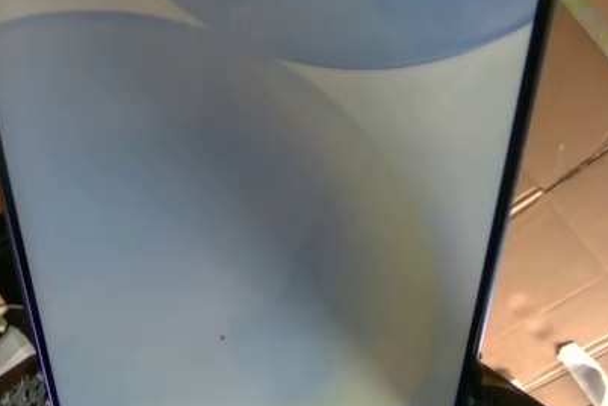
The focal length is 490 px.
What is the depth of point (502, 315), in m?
0.933
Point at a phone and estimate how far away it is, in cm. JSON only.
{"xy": [254, 91], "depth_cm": 6.4}
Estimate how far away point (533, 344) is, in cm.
92.4
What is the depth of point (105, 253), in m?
0.074
